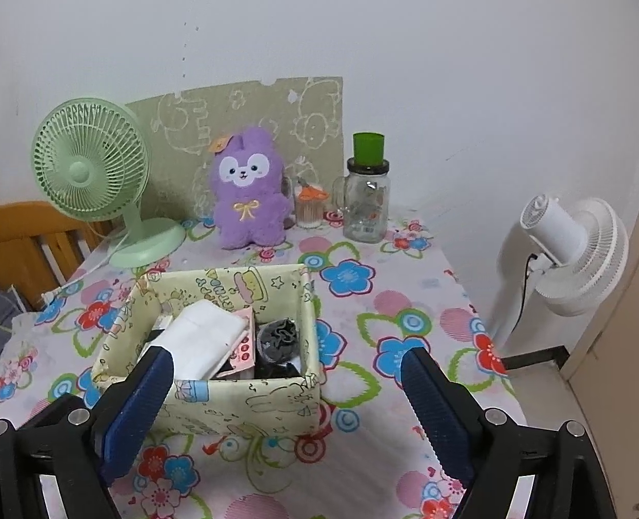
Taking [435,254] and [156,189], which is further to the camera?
[156,189]

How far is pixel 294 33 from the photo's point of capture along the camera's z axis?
47.2 cm

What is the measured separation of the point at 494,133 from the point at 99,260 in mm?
890

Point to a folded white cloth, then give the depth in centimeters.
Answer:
(201, 339), 26.8 centimeters

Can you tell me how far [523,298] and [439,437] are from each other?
2.365 ft

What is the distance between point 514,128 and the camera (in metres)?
0.58

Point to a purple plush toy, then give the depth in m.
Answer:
(247,190), 0.522 m

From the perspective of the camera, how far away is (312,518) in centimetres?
20.0

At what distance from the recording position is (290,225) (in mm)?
616

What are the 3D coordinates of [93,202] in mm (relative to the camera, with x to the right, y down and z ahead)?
(-351, -93, 397)

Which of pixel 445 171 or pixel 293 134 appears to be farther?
pixel 445 171

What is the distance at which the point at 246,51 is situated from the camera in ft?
1.59

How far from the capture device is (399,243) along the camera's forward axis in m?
0.56

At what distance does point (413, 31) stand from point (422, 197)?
0.36m

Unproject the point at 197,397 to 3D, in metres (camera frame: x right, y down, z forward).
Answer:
(-0.090, 0.105, 0.211)

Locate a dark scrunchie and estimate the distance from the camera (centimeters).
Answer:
(279,337), 29.8 centimeters

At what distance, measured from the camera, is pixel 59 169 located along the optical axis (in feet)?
1.13

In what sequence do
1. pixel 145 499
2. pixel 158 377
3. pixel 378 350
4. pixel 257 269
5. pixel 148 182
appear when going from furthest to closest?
pixel 148 182 → pixel 378 350 → pixel 257 269 → pixel 145 499 → pixel 158 377

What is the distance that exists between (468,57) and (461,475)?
2.277 ft

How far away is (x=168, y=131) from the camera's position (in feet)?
1.82

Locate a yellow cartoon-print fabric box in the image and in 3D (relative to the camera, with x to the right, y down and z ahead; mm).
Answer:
(247, 400), at (-52, 107, 218)
